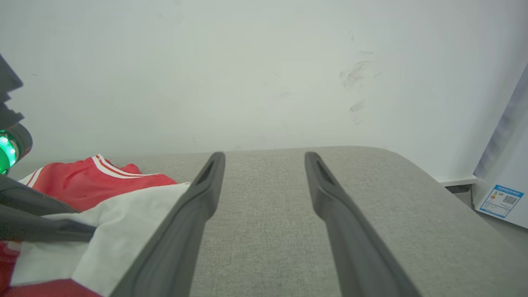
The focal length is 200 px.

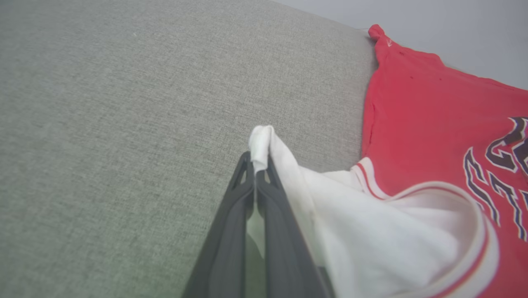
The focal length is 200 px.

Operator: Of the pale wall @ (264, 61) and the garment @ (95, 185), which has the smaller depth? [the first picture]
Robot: the garment
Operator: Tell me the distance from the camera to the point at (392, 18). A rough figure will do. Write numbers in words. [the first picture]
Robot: nineteen inches
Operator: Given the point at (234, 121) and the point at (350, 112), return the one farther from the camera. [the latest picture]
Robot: the point at (350, 112)
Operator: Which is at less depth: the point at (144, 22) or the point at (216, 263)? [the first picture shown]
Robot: the point at (216, 263)
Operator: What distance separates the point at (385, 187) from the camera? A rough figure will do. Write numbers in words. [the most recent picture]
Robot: five inches
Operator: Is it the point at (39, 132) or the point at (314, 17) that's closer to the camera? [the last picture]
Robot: the point at (39, 132)
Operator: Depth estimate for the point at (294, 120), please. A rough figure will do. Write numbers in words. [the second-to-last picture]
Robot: twenty-three inches
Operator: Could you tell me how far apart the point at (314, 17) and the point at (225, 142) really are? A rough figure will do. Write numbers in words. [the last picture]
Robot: eleven inches
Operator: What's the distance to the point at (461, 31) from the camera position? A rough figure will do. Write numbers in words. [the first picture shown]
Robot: twenty inches
